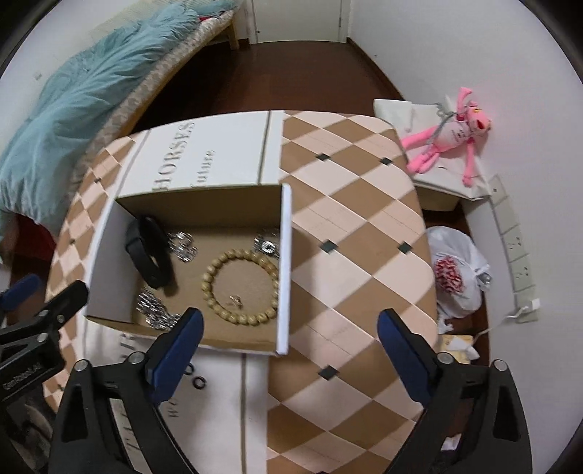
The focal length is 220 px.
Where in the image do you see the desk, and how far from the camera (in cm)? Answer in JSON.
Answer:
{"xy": [357, 226], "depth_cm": 22.8}

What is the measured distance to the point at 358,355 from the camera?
181 millimetres

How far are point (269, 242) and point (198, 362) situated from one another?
0.14m

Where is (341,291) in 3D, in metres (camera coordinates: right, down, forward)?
(0.049, 0.040, 0.204)

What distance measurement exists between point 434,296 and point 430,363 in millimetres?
167

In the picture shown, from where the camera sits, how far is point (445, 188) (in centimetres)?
54.7

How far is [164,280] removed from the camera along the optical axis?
19.0 centimetres

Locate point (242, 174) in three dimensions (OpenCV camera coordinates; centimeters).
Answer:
(-5.6, -8.8, 25.9)

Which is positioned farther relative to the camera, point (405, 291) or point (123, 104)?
point (123, 104)

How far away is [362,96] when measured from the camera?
1.04m

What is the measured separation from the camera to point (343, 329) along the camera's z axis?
0.626 feet

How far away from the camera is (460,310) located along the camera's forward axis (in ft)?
1.65

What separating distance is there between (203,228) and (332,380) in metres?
0.20

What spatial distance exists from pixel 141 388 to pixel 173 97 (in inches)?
66.25

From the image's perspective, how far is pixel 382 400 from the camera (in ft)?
0.53

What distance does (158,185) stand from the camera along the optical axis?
0.26 m

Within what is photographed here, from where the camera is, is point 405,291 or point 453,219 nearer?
point 405,291

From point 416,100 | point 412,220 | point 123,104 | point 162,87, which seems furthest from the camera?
point 416,100
